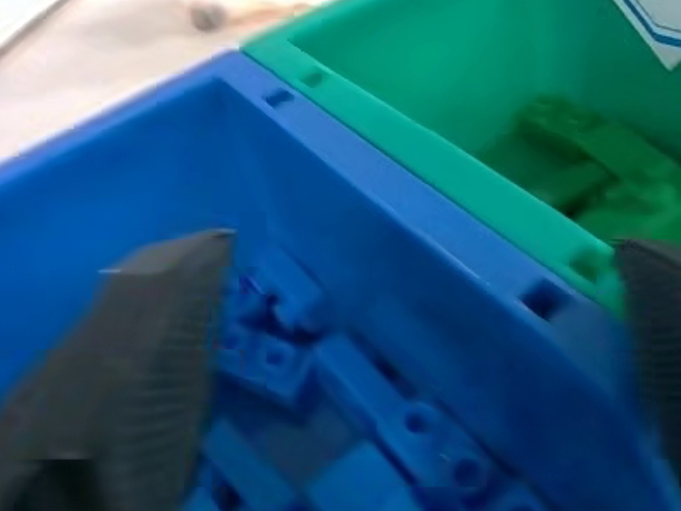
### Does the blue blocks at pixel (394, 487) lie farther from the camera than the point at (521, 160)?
no

